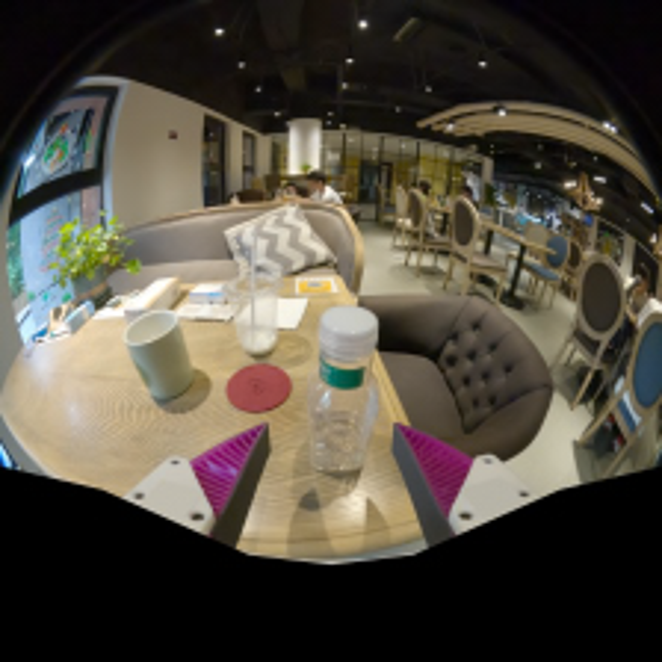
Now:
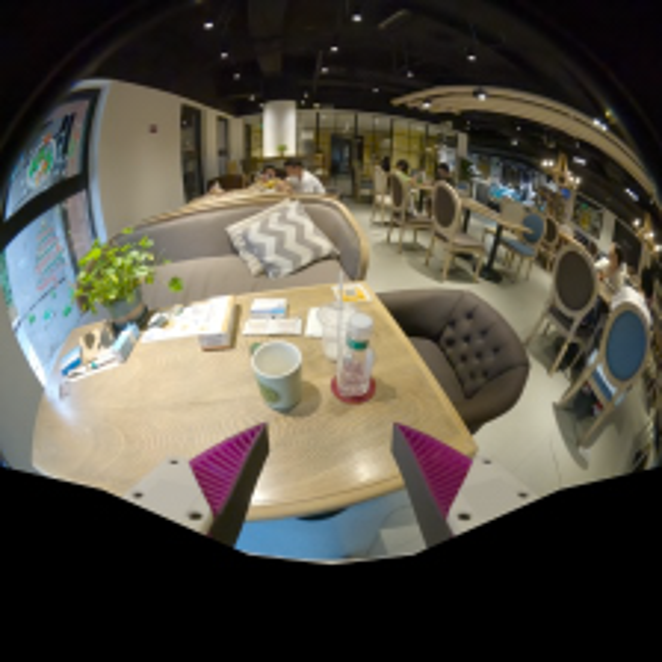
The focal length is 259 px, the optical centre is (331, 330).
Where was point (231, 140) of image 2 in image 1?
[258, 157]
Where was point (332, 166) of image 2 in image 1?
[361, 193]
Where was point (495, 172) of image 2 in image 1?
[521, 202]
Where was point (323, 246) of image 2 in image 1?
[319, 252]
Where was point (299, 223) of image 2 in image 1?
[295, 226]
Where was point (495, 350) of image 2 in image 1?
[506, 368]
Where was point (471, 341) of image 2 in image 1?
[477, 358]
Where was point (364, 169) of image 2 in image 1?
[391, 196]
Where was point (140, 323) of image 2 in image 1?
[98, 302]
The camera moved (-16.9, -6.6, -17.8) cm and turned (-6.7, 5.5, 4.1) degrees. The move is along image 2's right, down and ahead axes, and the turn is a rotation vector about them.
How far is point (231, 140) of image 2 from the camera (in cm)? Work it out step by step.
Match in image 1: (258, 157)
Lens distortion: too large to triangulate
Estimated depth ≈ 439.4 cm
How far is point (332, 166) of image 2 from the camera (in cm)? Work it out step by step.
Match in image 1: (361, 193)
Lens distortion: too large to triangulate
Estimated depth ≈ 535.8 cm
